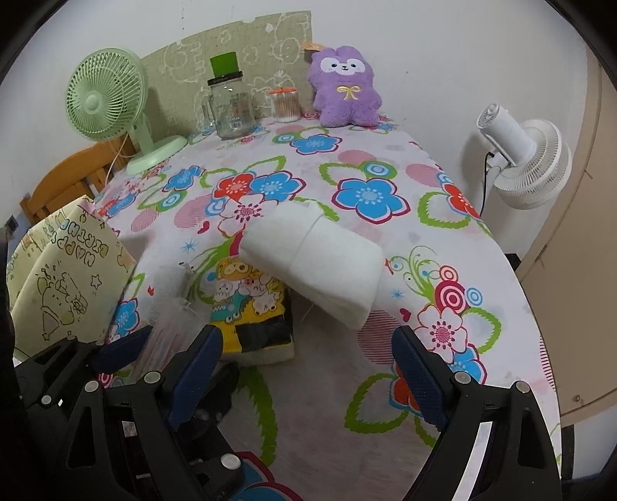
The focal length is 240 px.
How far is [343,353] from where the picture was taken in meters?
0.137

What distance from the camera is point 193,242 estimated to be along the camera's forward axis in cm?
21.8

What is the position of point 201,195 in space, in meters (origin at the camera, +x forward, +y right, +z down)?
(0.278, -0.136, -0.089)

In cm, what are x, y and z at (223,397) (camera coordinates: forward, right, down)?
(10.2, -4.2, 6.8)

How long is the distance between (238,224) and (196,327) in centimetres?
12.6

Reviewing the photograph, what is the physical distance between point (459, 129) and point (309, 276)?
694mm

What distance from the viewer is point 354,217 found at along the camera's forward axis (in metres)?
0.217

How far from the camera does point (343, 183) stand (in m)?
0.257

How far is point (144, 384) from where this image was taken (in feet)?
0.201

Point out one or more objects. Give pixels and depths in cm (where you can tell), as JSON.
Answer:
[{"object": "yellow cartoon tissue pack", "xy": [251, 305], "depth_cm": 13.7}, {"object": "rolled white towel", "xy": [320, 261], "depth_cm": 13.7}, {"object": "purple plush", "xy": [344, 88], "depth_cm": 35.4}, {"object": "white fan", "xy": [528, 161]}, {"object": "green desk fan", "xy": [107, 100]}, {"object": "glass jar", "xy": [231, 108]}]

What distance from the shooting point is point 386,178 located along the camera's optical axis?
0.260 meters

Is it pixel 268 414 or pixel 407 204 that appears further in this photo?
pixel 407 204

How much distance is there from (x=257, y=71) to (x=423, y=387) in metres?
0.628

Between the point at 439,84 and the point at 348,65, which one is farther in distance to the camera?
the point at 439,84

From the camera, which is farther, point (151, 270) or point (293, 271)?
point (151, 270)

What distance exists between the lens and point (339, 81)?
0.350 metres

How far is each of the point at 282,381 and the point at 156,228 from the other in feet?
0.770

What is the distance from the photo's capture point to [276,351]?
125 mm
